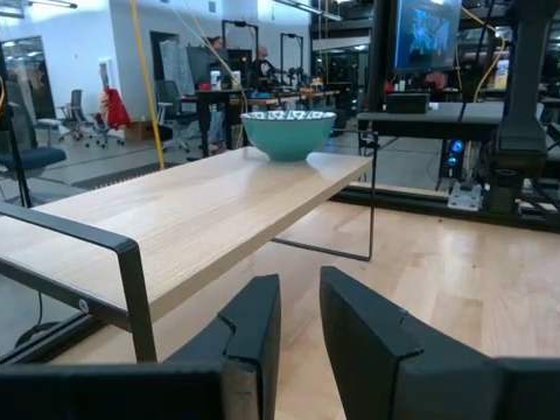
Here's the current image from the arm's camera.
| gap fingertips the blue-green patterned mini bowl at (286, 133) | 35.8 cm. |
